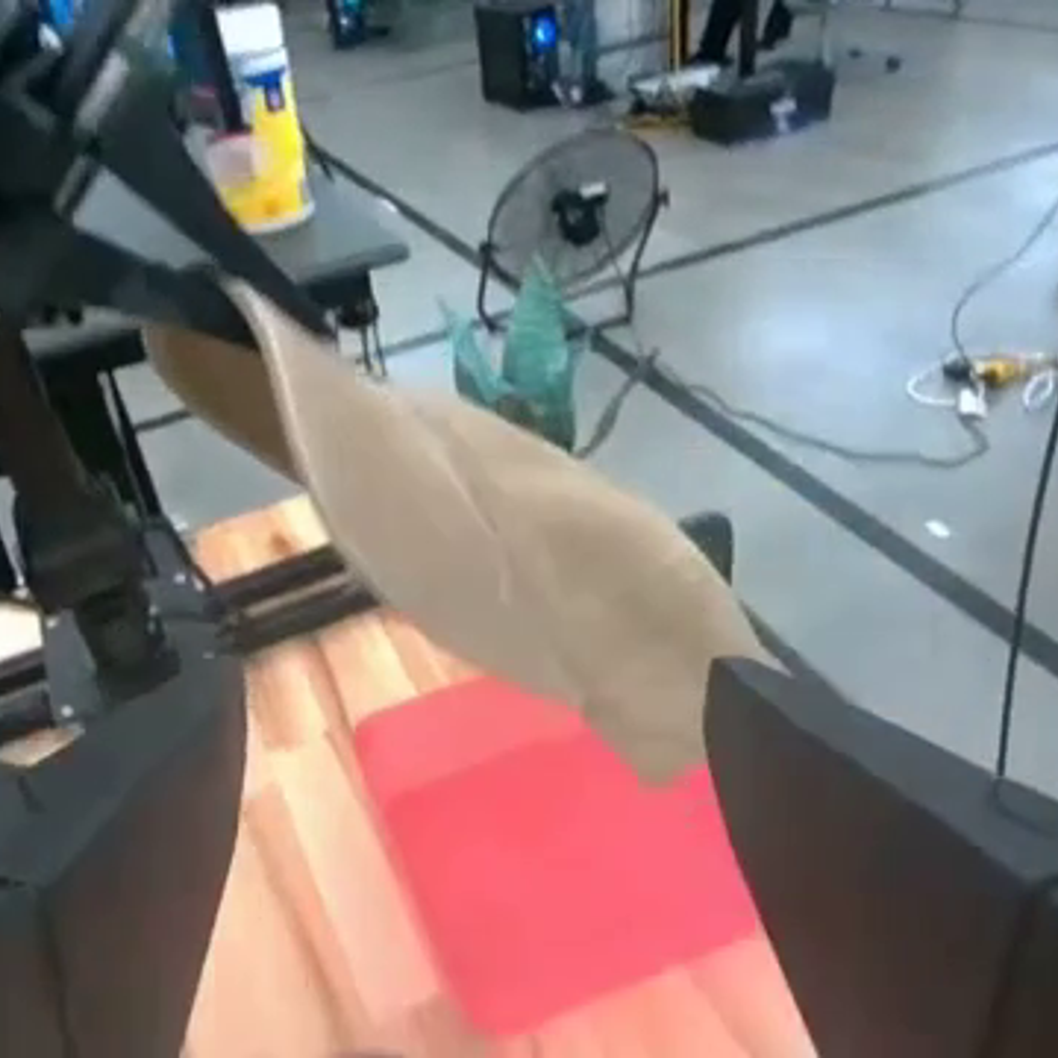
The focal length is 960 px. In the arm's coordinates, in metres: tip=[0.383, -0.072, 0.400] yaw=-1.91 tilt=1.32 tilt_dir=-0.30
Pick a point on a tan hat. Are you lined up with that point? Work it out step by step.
Tan hat: pixel (536, 568)
Where the gripper would land if it went straight down: below the image
Error right in the image ≈ 0.017 m
Error up in the image ≈ 0.139 m
Image right, in the arm's axes = (cos(yaw), sin(yaw)) = (cos(-1.91), sin(-1.91)) = (-0.333, -0.943)
Image up, in the arm's axes = (-sin(yaw), cos(yaw)) = (0.943, -0.333)
Move = error right × image right + error up × image up = 0.017 × (-0.333, -0.943) + 0.139 × (0.943, -0.333) = (0.125, -0.062) m
Goal = tip + move = (0.383, -0.072) + (0.125, -0.062) = (0.508, -0.134) m
Length of the move = √(0.125² + (-0.062)²) = 0.140 m
Lined up (within 0.02 m)? 0.140 ≥ 0.02, so no
